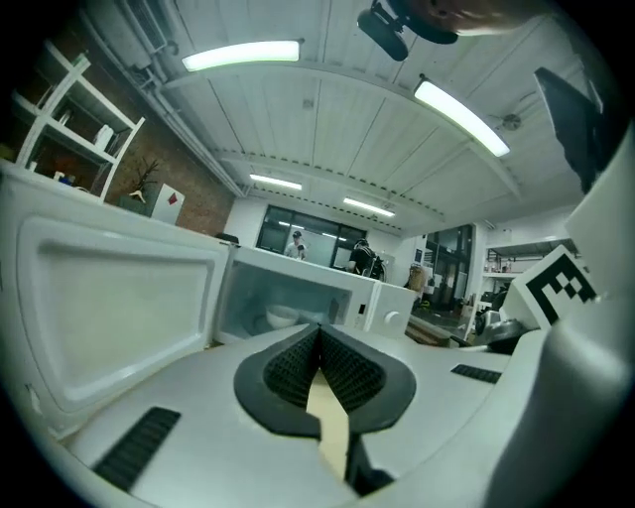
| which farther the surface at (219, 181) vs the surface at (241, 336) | the surface at (219, 181) |
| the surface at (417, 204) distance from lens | 3.01 m |
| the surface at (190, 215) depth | 2.81 m |
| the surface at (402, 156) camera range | 1.90 m |
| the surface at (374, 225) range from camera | 5.01 m |
